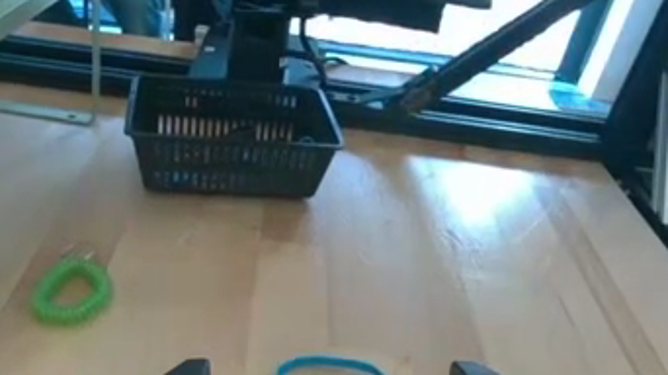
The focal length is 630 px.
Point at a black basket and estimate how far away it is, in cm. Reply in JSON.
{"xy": [196, 147], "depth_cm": 44.4}
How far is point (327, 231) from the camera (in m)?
0.463
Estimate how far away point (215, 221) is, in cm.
45.4
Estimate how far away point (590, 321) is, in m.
0.417
